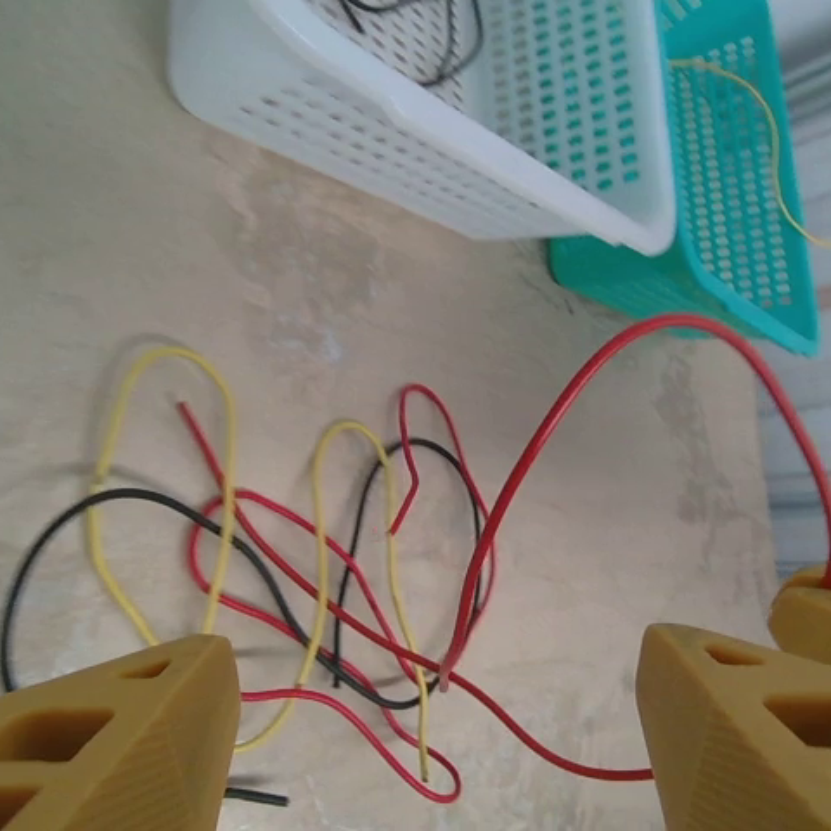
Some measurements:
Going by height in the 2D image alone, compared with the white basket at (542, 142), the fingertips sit lower.
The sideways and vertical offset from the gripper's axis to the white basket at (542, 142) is 6.3 centimeters to the right and 4.1 centimeters up.
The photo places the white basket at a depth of 38.5 centimeters.
